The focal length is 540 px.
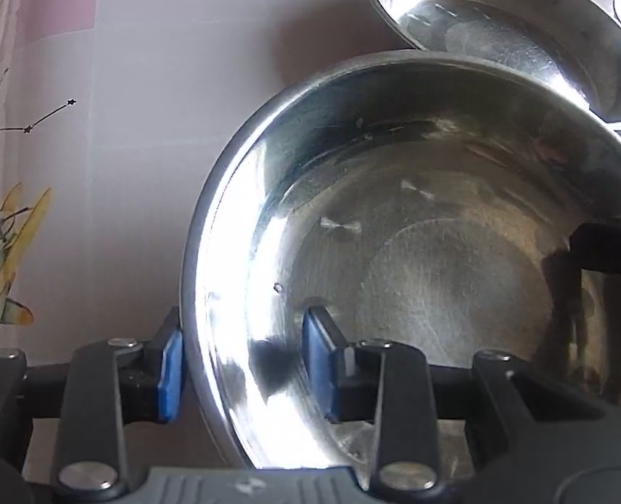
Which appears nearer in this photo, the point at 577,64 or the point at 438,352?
the point at 438,352

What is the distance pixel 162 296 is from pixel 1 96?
0.531 feet

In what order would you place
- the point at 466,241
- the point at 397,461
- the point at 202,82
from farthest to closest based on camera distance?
1. the point at 202,82
2. the point at 466,241
3. the point at 397,461

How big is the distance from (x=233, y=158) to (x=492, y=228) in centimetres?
10.7

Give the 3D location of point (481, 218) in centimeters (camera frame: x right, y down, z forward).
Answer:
(6.8, -1.2, 20.7)

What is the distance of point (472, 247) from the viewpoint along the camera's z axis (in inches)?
7.95

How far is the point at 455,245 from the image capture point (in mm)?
201

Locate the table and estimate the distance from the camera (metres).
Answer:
(172, 3), 0.297 metres

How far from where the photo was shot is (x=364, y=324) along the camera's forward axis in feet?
0.590

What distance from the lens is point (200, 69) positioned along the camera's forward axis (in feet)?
0.865

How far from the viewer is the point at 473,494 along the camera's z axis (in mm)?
60

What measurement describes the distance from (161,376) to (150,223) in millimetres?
115

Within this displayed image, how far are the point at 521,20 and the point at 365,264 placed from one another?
10.29 inches

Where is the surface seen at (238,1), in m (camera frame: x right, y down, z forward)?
(-0.042, -0.154, 0.307)

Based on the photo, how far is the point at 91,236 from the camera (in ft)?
0.655

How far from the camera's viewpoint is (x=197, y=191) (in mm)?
219

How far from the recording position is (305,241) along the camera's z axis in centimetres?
18.6

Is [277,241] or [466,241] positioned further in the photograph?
[466,241]
